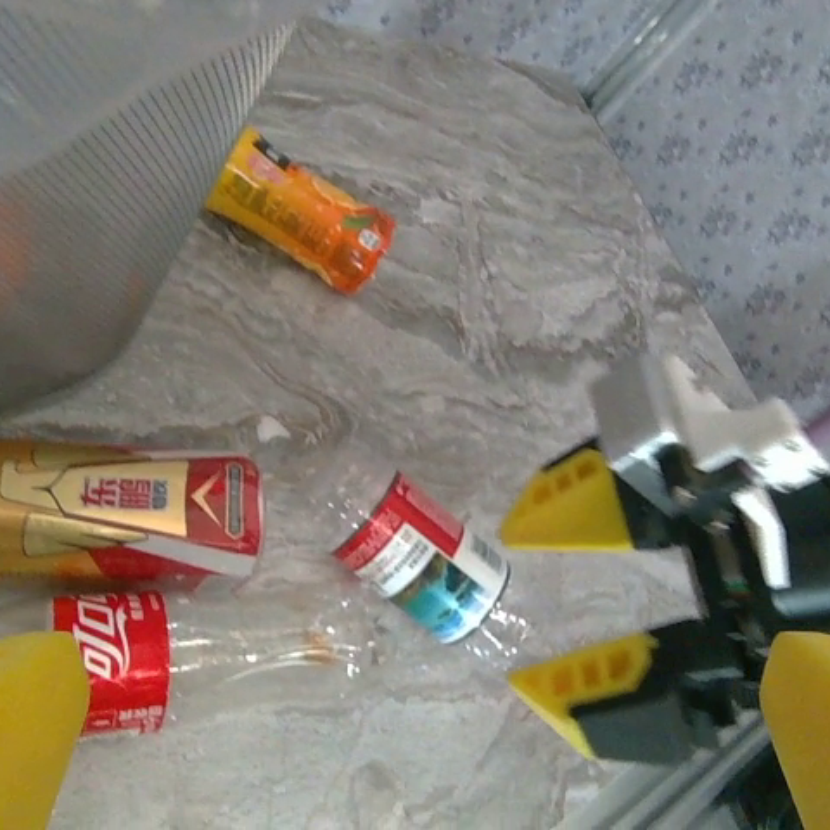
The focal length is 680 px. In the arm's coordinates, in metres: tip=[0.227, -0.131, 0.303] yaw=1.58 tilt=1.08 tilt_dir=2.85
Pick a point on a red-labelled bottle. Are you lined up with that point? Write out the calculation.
Red-labelled bottle: pixel (421, 562)
Spot straight below the gripper: (115, 781)
Gap right in the picture ≈ 0.129 m
Gap up in the picture ≈ 0.111 m
Picture right, in the arm's axes = (cos(yaw), sin(yaw)) = (cos(1.58), sin(1.58)) = (-0.009, 1.000)
Picture up, in the arm's axes = (-sin(yaw), cos(yaw)) = (-1.000, -0.009)
Move = gap right × picture right + gap up × picture up = 0.129 × (-0.009, 1.000) + 0.111 × (-1.000, -0.009) = (-0.112, 0.128) m
Target = tip + move = (0.227, -0.131) + (-0.112, 0.128) = (0.115, -0.003) m
Distance to move = √((-0.112)² + 0.128²) = 0.170 m
Lined up (within 0.02 m)? 0.170 ≥ 0.02, so no
